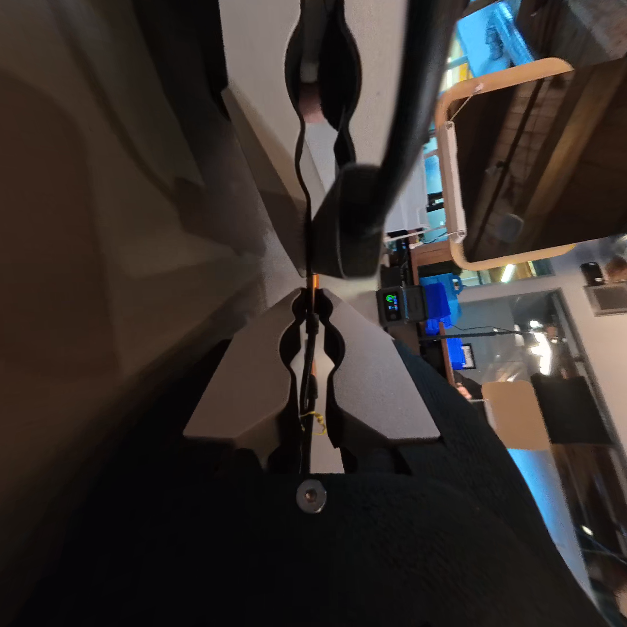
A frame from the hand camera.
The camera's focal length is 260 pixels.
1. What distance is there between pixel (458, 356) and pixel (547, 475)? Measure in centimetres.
236.1 centimetres
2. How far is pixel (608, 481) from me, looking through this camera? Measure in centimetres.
268.7 centimetres
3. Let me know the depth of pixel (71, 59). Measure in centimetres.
7.9 centimetres
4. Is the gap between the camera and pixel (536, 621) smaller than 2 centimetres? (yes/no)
No
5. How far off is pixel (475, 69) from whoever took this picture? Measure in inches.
194.3 inches
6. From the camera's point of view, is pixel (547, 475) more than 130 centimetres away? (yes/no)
Yes
